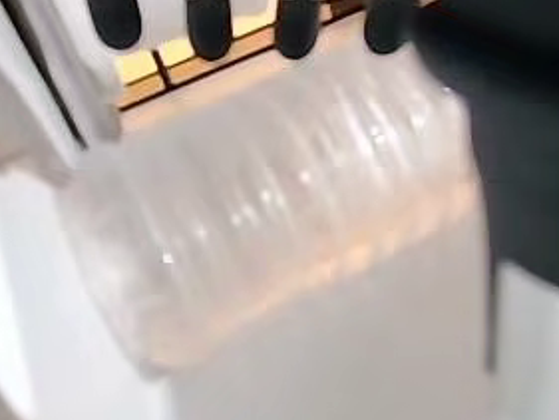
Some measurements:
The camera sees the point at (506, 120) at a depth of 6.0cm.
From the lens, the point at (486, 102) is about 6.0cm away.
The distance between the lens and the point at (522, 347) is 7.1cm.
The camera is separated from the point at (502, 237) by 6.8cm.
